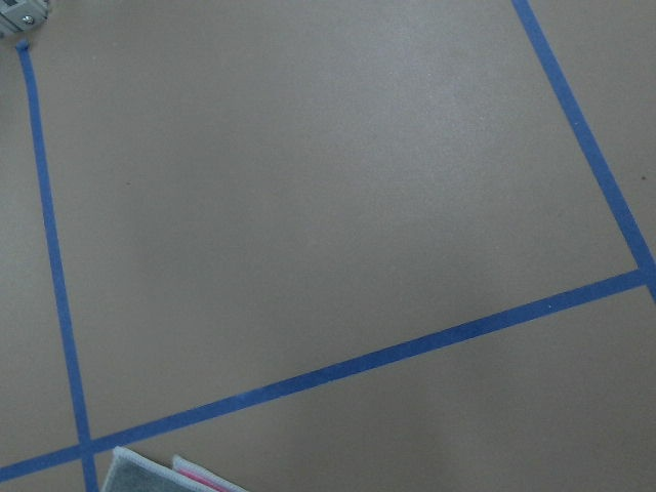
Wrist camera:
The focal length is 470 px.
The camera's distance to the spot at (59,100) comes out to 0.41 m.
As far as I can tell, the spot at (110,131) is 0.40 m from the camera.
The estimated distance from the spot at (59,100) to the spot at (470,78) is 0.35 m.
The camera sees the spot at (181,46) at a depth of 0.40 m.
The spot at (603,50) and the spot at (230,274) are 0.30 m apart.
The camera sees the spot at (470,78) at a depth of 0.34 m.
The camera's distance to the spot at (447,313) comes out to 0.31 m.
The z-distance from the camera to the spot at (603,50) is 0.32 m.
